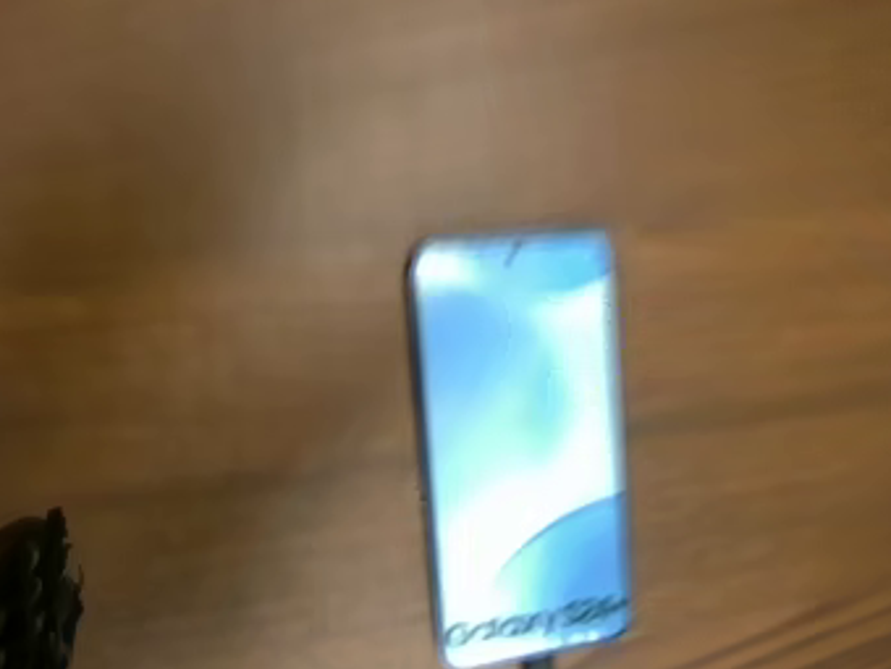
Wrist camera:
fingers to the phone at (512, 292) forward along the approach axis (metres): 0.205
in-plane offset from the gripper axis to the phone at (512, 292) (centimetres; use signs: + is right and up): (1.1, -7.3)
